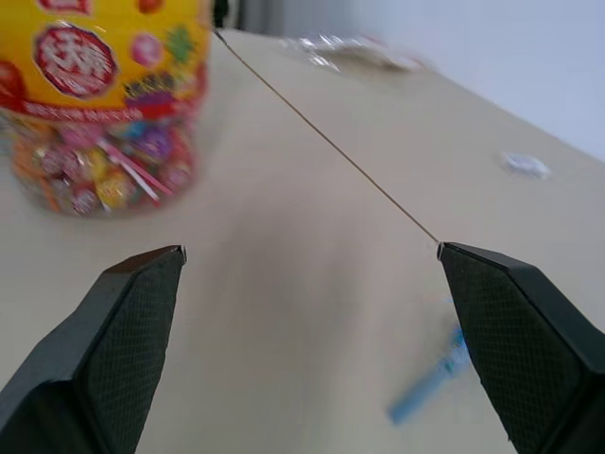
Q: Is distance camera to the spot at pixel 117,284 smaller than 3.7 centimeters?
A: no
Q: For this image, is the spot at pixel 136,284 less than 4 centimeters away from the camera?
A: no
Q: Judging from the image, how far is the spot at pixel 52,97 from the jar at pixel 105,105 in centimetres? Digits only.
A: 2.5
